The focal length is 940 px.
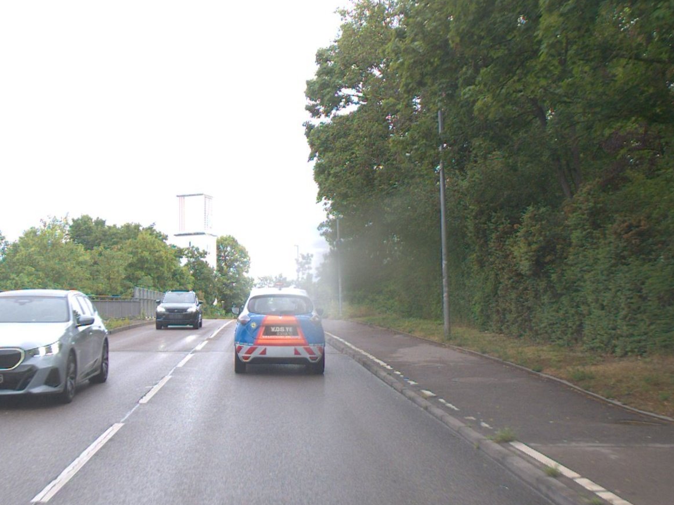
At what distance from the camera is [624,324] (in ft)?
55.6

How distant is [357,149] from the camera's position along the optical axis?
115ft

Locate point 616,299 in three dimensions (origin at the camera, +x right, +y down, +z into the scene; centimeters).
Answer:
(506, 83, 1741)

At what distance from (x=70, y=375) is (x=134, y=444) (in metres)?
4.18

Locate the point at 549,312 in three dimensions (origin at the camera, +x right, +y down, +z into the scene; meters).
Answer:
(4.63, 1.25, 20.92)

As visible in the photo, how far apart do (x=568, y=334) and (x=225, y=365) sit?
7.14 m

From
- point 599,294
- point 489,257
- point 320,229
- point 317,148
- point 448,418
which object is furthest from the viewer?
point 320,229

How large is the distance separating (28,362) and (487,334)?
14.2 metres

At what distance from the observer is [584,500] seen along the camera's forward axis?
21.9 ft

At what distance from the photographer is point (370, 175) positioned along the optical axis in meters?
38.0

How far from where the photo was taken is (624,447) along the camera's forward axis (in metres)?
8.78

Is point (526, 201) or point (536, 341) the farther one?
point (526, 201)

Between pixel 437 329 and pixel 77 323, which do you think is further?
pixel 437 329

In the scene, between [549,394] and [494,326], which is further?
[494,326]

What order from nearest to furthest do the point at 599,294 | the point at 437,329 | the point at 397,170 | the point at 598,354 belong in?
the point at 598,354 < the point at 599,294 < the point at 437,329 < the point at 397,170

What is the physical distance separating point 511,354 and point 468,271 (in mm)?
11504

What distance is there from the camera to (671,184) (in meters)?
15.9

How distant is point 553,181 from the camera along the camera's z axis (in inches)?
1007

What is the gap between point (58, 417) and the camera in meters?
11.1

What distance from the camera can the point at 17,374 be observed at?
41.2 ft

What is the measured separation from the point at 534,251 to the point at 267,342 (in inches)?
257

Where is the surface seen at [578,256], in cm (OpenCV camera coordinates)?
(467, 9, 1858)

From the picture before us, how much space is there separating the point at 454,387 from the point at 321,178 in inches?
993
